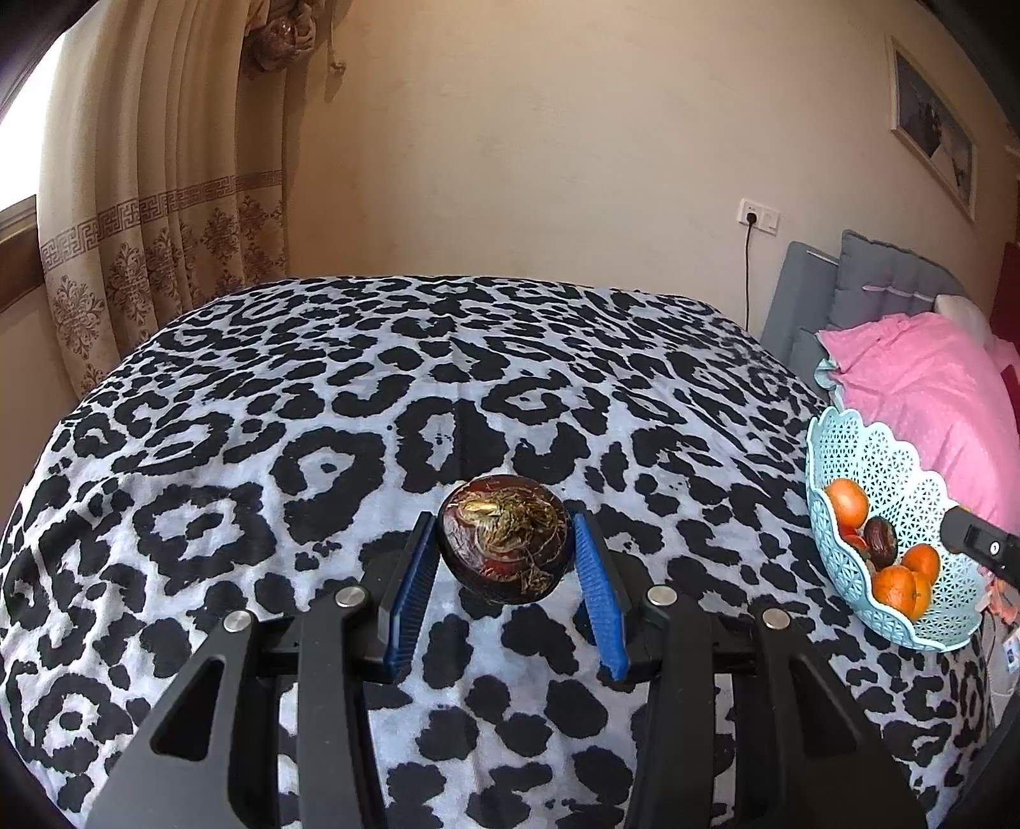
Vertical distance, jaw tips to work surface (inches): 2
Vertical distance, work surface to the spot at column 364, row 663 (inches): 3
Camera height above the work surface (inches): 6
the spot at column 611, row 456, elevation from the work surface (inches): 0
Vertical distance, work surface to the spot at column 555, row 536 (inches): 3
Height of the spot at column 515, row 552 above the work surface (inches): 3
